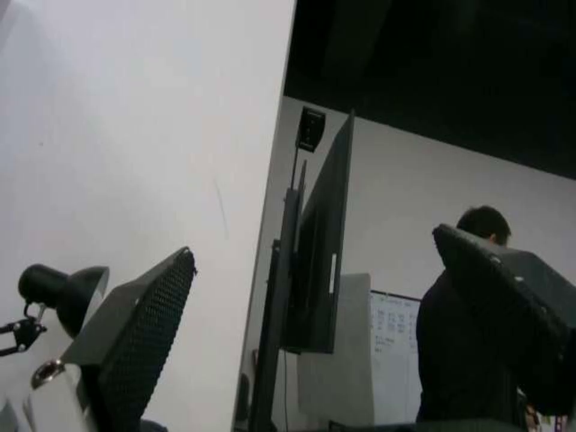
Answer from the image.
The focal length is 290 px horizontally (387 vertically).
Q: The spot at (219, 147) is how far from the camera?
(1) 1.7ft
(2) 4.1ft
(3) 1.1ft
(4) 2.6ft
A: (4) 2.6ft
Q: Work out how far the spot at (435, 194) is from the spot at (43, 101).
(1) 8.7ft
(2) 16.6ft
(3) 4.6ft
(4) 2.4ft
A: (1) 8.7ft
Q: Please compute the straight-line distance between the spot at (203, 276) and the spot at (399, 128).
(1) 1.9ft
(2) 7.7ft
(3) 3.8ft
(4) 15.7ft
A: (2) 7.7ft
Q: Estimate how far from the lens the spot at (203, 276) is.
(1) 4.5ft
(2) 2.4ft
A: (2) 2.4ft
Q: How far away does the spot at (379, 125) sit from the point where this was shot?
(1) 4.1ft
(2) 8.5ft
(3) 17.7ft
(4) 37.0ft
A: (2) 8.5ft
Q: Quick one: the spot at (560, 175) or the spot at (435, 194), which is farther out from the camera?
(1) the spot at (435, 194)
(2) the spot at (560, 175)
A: (2) the spot at (560, 175)
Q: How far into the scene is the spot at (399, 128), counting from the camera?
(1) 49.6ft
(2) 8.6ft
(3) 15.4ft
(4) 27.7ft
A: (2) 8.6ft
